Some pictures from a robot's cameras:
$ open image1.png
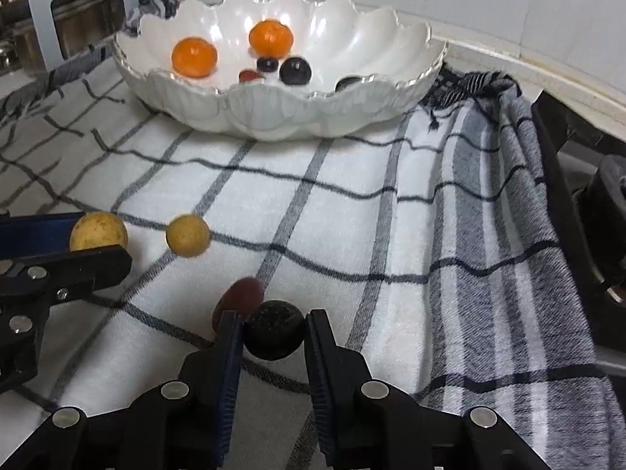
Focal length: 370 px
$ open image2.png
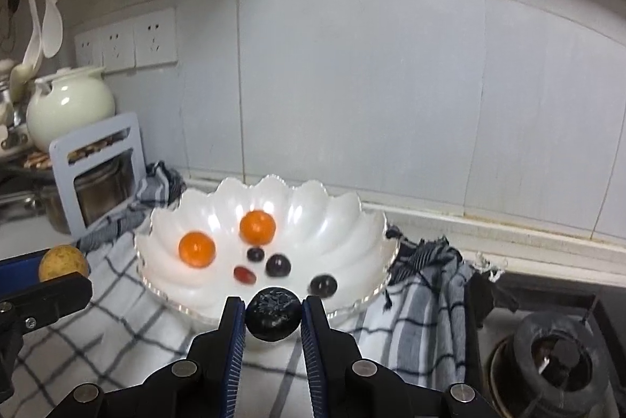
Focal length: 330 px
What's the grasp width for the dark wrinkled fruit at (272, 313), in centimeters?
2.2 cm

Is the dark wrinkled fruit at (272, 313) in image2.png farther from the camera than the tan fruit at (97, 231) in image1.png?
No

